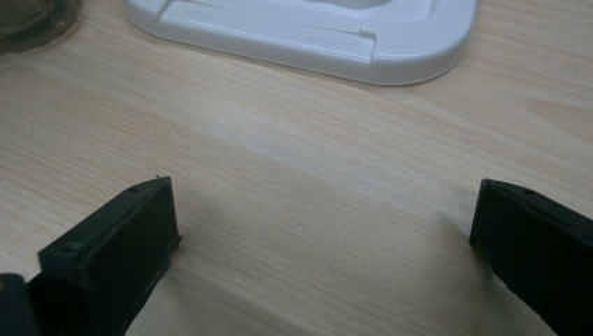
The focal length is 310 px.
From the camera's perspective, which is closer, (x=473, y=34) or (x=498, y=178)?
(x=498, y=178)

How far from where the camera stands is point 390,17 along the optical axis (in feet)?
0.45

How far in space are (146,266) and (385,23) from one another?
0.402 ft

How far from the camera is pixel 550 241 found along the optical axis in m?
0.06

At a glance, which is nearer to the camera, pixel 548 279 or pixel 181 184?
pixel 548 279

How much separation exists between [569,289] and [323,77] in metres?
0.10

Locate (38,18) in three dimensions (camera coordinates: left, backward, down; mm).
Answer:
(119, -140, -69)

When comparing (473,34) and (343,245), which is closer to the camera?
(343,245)

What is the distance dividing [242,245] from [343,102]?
0.07 meters

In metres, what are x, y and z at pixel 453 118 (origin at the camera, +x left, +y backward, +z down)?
(-0.062, -0.118, -0.019)

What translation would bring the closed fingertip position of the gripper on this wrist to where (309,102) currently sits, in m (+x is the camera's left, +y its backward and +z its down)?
(0.003, -0.010, -0.033)

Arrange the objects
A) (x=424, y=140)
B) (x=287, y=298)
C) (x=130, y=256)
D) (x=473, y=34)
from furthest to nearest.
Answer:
(x=473, y=34), (x=424, y=140), (x=287, y=298), (x=130, y=256)

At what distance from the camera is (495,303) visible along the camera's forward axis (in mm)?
88

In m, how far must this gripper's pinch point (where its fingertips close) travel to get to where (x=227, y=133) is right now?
0.04

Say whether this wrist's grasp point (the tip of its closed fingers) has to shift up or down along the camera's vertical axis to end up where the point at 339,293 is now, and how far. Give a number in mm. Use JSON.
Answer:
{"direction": "down", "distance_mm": 31}

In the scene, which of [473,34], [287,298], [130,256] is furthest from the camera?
[473,34]

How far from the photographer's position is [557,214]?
0.210 feet

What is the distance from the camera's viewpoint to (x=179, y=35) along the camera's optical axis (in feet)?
0.44

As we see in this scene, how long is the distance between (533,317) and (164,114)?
5.50 inches

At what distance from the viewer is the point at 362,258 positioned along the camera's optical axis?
9.4 centimetres

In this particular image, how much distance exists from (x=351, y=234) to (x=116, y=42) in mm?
134

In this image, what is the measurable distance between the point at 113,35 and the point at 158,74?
0.119 feet

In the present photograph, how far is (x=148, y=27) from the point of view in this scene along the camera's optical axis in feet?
0.45

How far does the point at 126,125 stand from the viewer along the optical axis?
0.12 m

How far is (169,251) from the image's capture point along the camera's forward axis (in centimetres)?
8.3

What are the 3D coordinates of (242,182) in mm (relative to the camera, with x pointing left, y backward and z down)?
(19, -106, 5)

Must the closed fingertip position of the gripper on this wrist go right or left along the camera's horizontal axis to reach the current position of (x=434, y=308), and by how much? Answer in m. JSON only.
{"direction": "right", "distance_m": 0.031}
